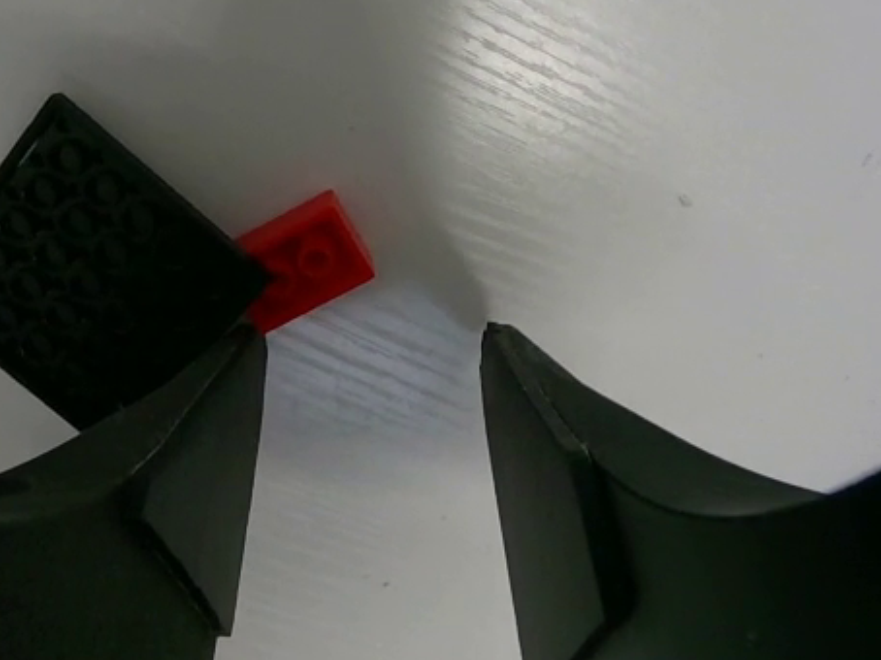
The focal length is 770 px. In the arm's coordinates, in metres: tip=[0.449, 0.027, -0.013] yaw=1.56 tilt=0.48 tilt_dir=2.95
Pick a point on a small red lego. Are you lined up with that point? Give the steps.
Small red lego: at (309, 257)
Where the gripper would land: (368, 331)
Error right in the image ≈ -0.011 m
Error up in the image ≈ 0.020 m
Image right, in the arm's axes = (cos(yaw), sin(yaw)) = (cos(1.56), sin(1.56)) = (0.011, 1.000)
Image up, in the arm's axes = (-sin(yaw), cos(yaw)) = (-1.000, 0.011)
Move = error right × image right + error up × image up = -0.011 × (0.011, 1.000) + 0.020 × (-1.000, 0.011) = (-0.020, -0.011) m
Target = tip + move = (0.449, 0.027) + (-0.020, -0.011) = (0.429, 0.016) m
Length of the move = √((-0.020)² + (-0.011)²) = 0.023 m
Lined up (within 0.02 m)? 0.023 ≥ 0.02, so no
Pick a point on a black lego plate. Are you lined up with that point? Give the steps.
Black lego plate: at (84, 257)
Where the gripper would land: (368, 331)
Error right in the image ≈ -0.050 m
Error up in the image ≈ 0.022 m
Image right, in the arm's axes = (cos(yaw), sin(yaw)) = (cos(1.56), sin(1.56)) = (0.011, 1.000)
Image up, in the arm's axes = (-sin(yaw), cos(yaw)) = (-1.000, 0.011)
Move = error right × image right + error up × image up = -0.050 × (0.011, 1.000) + 0.022 × (-1.000, 0.011) = (-0.023, -0.050) m
Target = tip + move = (0.449, 0.027) + (-0.023, -0.050) = (0.426, -0.023) m
Length of the move = √((-0.023)² + (-0.050)²) = 0.055 m
Lined up (within 0.02 m)? 0.055 ≥ 0.02, so no
